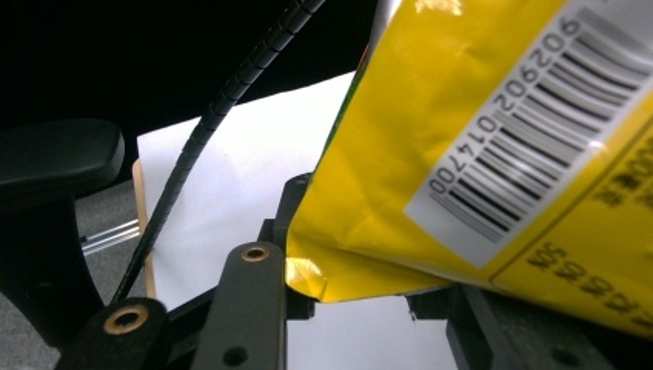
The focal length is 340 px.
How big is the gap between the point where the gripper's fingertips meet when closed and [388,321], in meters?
0.129

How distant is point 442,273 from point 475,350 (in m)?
0.018

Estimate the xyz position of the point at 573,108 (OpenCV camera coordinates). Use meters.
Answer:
(0.033, -0.010, 0.045)

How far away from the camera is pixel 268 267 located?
2.83 inches

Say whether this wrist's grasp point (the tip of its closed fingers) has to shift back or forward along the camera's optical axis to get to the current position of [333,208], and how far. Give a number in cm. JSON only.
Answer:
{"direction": "back", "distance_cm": 4.4}

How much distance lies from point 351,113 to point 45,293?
1.287 ft

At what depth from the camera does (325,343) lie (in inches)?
8.04

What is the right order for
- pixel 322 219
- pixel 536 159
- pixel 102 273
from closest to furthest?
pixel 536 159, pixel 322 219, pixel 102 273

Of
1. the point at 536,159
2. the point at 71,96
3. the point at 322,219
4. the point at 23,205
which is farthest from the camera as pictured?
the point at 71,96

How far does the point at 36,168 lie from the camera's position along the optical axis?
243mm

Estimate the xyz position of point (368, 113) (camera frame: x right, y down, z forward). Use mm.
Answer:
(8, -13, 60)

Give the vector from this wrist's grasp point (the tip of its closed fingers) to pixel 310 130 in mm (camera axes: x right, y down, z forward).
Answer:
(-26, -66, 255)

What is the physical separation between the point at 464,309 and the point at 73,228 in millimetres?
352

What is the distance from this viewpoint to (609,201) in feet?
0.171

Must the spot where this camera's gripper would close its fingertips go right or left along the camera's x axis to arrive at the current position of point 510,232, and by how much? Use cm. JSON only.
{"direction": "right", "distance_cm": 2.1}

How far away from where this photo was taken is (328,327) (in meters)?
0.211

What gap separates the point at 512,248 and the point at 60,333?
469mm

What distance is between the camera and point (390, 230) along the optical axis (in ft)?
0.207

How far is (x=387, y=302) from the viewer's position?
0.218 metres

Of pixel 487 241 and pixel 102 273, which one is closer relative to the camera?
pixel 487 241

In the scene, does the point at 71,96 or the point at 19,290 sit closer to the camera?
the point at 19,290

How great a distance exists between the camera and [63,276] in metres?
0.321

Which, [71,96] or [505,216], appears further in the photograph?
[71,96]

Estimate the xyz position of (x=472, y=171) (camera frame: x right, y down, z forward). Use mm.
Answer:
(23, -2, 53)

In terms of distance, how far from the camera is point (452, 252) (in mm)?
60

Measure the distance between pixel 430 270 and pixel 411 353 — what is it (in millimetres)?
156

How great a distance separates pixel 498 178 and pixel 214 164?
32.0 cm
